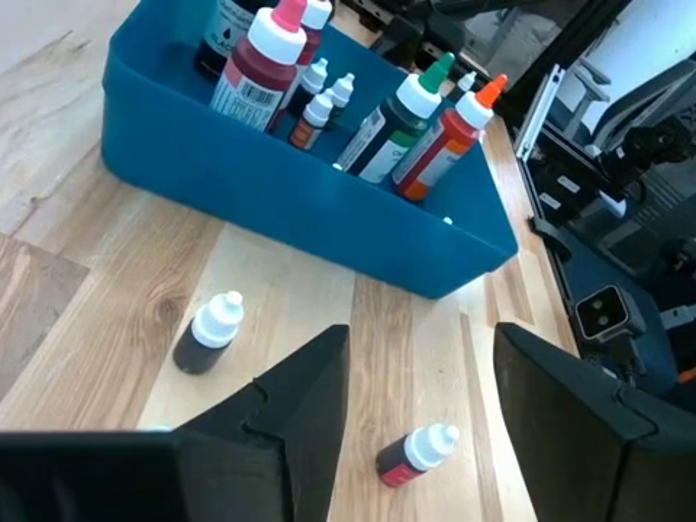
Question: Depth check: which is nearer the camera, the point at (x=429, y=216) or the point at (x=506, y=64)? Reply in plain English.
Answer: It's the point at (x=429, y=216).

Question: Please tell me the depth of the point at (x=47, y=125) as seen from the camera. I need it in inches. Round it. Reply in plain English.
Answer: Approximately 10 inches.

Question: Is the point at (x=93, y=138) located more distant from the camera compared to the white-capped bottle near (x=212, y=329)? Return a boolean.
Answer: True

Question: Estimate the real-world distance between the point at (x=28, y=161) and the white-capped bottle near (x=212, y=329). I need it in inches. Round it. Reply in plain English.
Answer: I'd say 5 inches.

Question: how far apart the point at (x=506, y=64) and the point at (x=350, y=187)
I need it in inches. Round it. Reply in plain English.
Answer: That's roughly 25 inches.

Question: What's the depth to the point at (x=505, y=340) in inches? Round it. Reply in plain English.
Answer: Close to 4 inches.

